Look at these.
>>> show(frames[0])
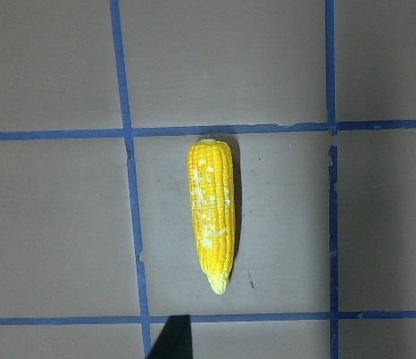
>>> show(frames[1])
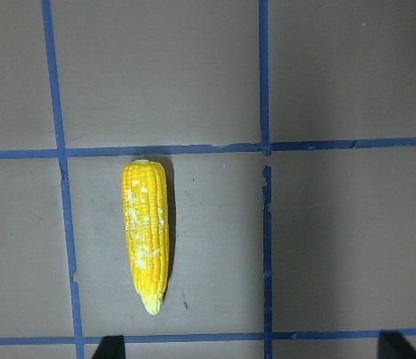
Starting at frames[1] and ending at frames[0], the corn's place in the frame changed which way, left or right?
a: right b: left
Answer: a
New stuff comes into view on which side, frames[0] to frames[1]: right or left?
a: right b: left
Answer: a
